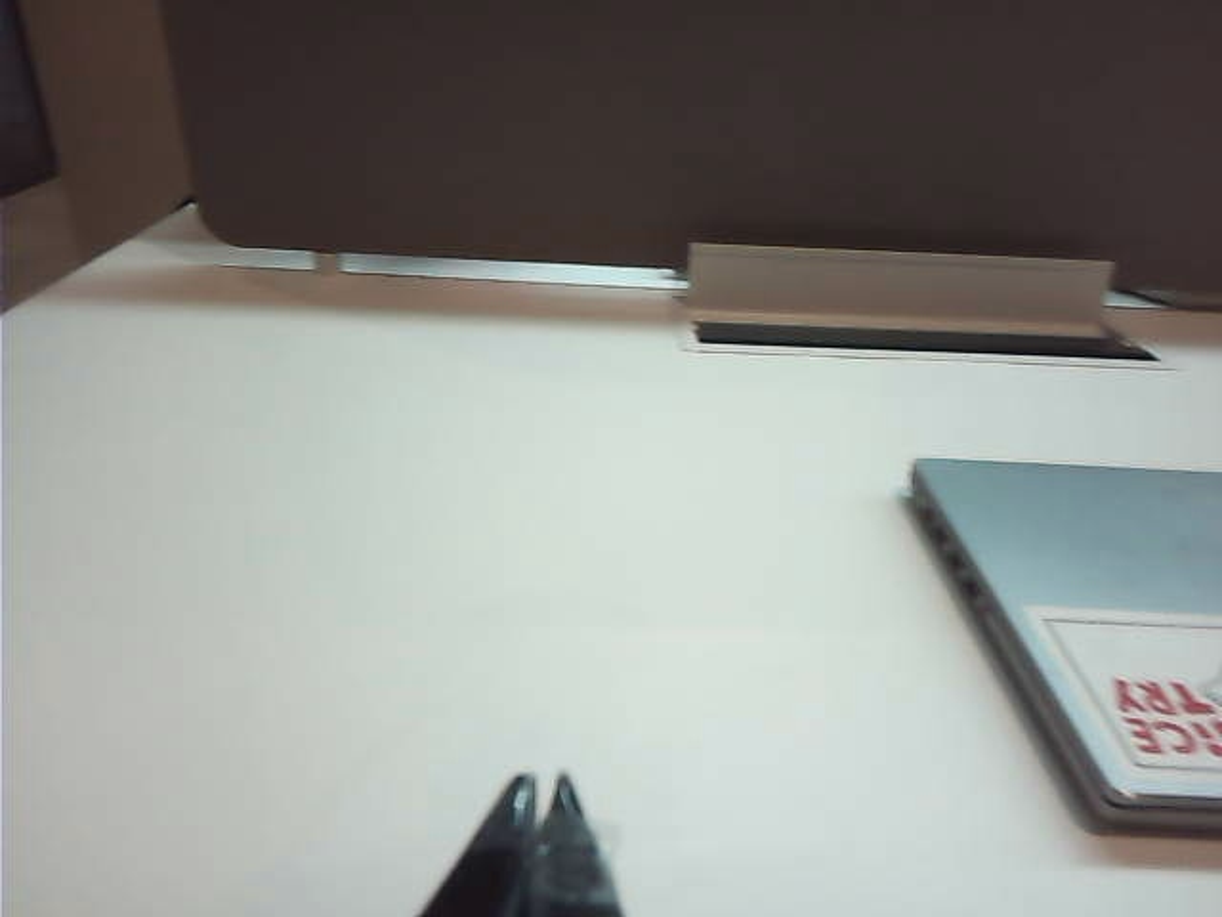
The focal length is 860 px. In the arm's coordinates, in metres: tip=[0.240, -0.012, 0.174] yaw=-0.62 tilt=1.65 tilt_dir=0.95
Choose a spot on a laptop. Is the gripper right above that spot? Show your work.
Laptop: at (1091, 610)
Spot straight below the gripper: below the picture
Offset right in the picture ~ 0.205 m
Offset up in the picture ~ 0.235 m
Picture right, in the arm's axes = (cos(yaw), sin(yaw)) = (cos(-0.62), sin(-0.62)) = (0.814, -0.581)
Picture up, in the arm's axes = (-sin(yaw), cos(yaw)) = (0.581, 0.814)
Move = offset right * picture right + offset up * picture up = 0.205 * (0.814, -0.581) + 0.235 * (0.581, 0.814) = (0.303, 0.072) m
New position = tip + move = (0.240, -0.012) + (0.303, 0.072) = (0.543, 0.060) m
Distance to move = sqrt(0.303**2 + 0.072**2) = 0.311 m
Lined up (within 0.02 m)? 0.311 >= 0.02, so no
